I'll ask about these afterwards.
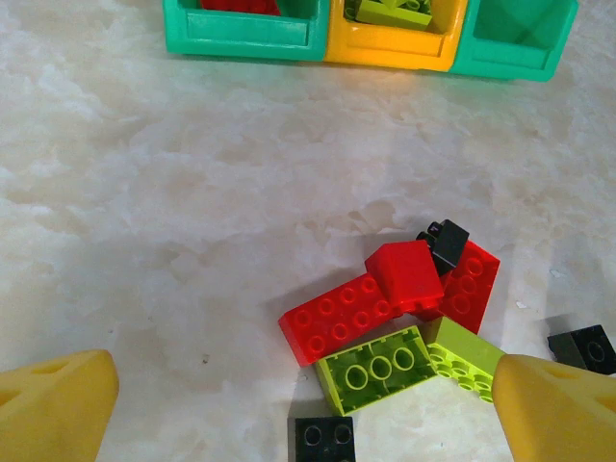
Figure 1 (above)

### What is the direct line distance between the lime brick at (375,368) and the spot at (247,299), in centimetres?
about 8.6 centimeters

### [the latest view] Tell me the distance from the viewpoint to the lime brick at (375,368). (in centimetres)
about 22.1 centimeters

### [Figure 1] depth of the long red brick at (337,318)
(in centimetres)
about 22.2 centimeters

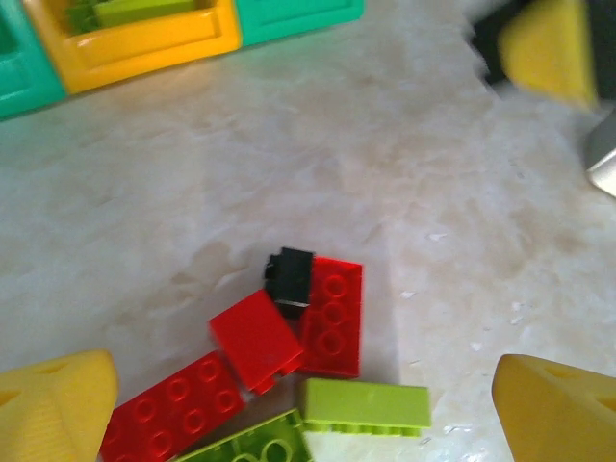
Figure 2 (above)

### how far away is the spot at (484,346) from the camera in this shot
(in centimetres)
about 24.5 centimeters

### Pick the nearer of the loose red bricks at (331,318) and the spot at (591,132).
the loose red bricks at (331,318)

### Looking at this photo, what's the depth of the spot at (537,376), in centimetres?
about 7.8 centimeters

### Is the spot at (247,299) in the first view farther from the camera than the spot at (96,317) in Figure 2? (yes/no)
yes

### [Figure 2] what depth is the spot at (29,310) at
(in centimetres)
about 19.7 centimeters

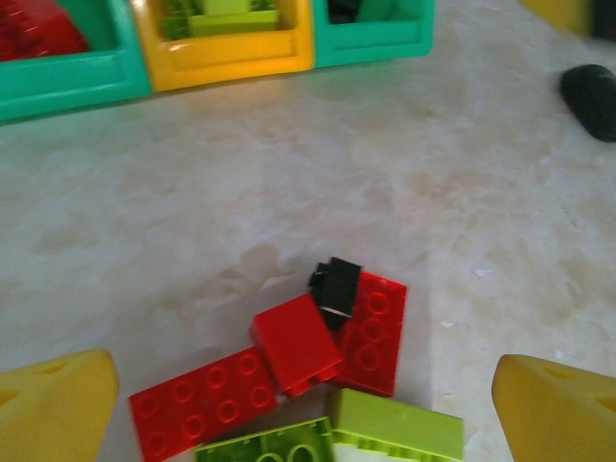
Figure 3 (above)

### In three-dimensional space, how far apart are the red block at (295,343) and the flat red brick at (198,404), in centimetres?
about 5.2 centimeters

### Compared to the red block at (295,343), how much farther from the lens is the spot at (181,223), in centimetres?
about 5.1 centimeters

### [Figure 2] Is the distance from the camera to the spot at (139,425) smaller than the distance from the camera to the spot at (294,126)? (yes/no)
yes

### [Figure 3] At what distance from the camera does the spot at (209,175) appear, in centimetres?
about 25.9 centimeters

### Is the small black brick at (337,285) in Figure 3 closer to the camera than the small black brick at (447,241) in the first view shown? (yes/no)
yes

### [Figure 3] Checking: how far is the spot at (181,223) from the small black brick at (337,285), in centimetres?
about 10.6 centimeters

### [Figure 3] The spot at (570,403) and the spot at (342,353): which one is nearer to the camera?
the spot at (570,403)

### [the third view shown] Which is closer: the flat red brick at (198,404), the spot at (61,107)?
the flat red brick at (198,404)

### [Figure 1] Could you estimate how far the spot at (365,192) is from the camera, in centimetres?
about 29.3 centimeters

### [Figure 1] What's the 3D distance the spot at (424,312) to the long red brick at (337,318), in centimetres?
about 6.4 centimeters

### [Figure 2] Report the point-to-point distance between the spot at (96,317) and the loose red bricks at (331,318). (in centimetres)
about 12.8 centimeters

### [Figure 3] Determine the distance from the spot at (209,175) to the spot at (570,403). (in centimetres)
about 23.2 centimeters

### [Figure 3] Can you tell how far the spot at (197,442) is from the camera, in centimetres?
about 16.7 centimeters

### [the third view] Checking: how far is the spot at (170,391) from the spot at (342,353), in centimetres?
about 8.6 centimeters

